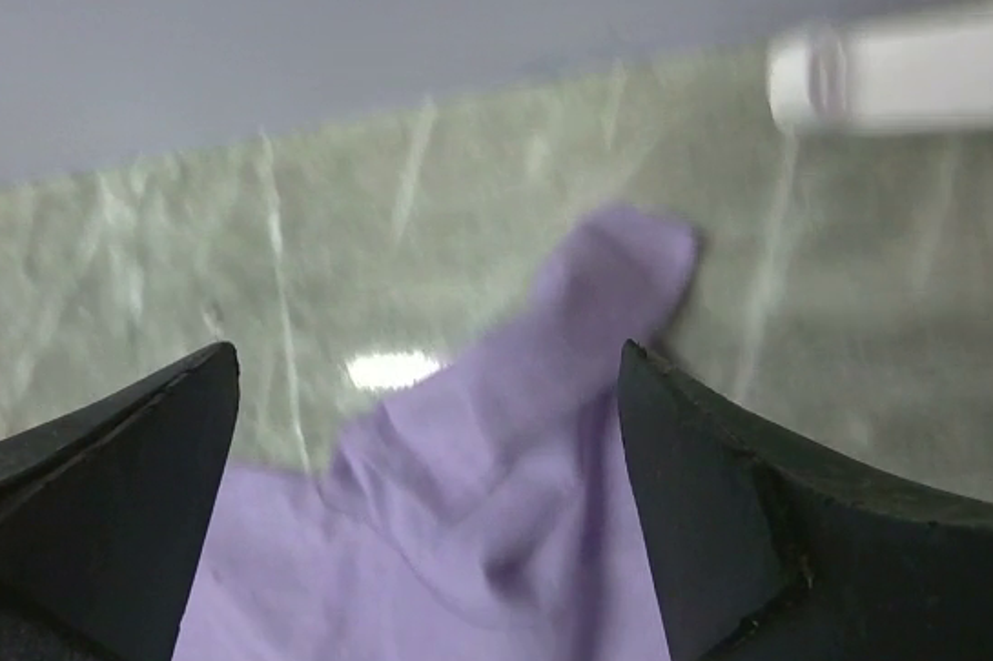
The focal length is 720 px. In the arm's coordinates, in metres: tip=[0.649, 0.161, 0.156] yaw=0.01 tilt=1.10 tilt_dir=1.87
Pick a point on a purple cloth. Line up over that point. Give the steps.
Purple cloth: pixel (458, 572)
Spot straight below the gripper: (604, 371)
Offset right in the picture ≈ -0.064 m
Offset up in the picture ≈ -0.078 m
Picture right, in the arm's axes = (cos(yaw), sin(yaw)) = (cos(0.01), sin(0.01)) = (1.000, 0.010)
Picture up, in the arm's axes = (-sin(yaw), cos(yaw)) = (-0.010, 1.000)
Move = offset right · picture right + offset up · picture up = -0.064 · (1.000, 0.010) + (-0.078) · (-0.010, 1.000) = (-0.063, -0.079) m
New position = tip + move = (0.649, 0.161) + (-0.063, -0.079) = (0.586, 0.082) m
Distance to move = √((-0.063)² + (-0.079)²) = 0.101 m
Lined up already (within 0.02 m)? 0.101 ≥ 0.02, so no
